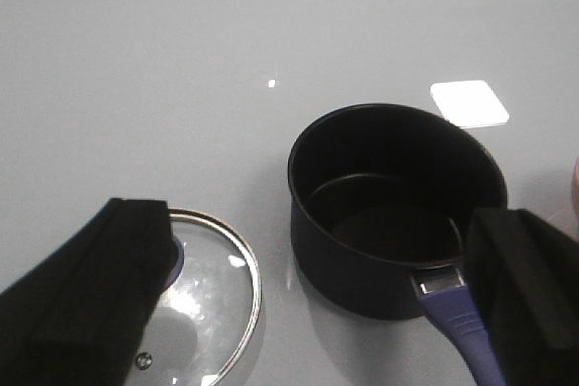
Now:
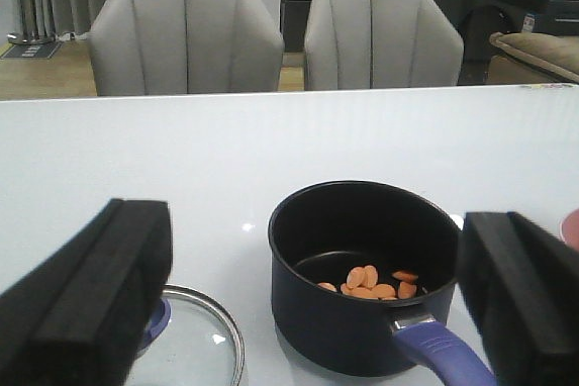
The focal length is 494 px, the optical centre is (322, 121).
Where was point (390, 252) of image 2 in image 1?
[418, 177]
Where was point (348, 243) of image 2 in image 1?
[373, 164]
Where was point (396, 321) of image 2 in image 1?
[422, 284]
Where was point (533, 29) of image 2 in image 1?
out of view
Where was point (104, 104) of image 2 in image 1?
out of view
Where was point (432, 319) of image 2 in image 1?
[461, 283]
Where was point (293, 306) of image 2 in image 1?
[313, 251]
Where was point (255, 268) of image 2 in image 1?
[274, 188]
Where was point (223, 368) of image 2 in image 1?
[242, 299]
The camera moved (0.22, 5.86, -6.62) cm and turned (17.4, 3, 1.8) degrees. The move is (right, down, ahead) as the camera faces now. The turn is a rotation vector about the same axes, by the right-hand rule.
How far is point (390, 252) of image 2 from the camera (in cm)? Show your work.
Match in image 1: (418, 177)
Lens distortion: small
With the camera's turn undone = (418, 177) rotated by (-17.4, -3, -1.8) degrees = (403, 335)
Shift in y = 335 - 252 = 83 px
Pixels from centre = 335 - 121 = 214 px
Depth = (focal length * move down - pixels from centre * move ahead) / shift = (494 * 5.86 - 214 * (-6.62)) / 83 = (2894.84 - (-1416.68)) / 83 = 4311.52 / 83 = 51.9 cm
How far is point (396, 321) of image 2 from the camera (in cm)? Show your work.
Match in image 1: (422, 284)
Lens distortion: small
With the camera's turn undone = (422, 284) rotated by (-17.4, -3, -1.8) degrees = (418, 469)
Shift in y = 469 - 321 = 148 px
Pixels from centre = 469 - 121 = 348 px
Depth = (focal length * move down - pixels from centre * move ahead) / shift = (494 * 5.86 - 348 * (-6.62)) / 148 = (2894.84 - (-2303.76)) / 148 = 5198.6 / 148 = 35.1 cm
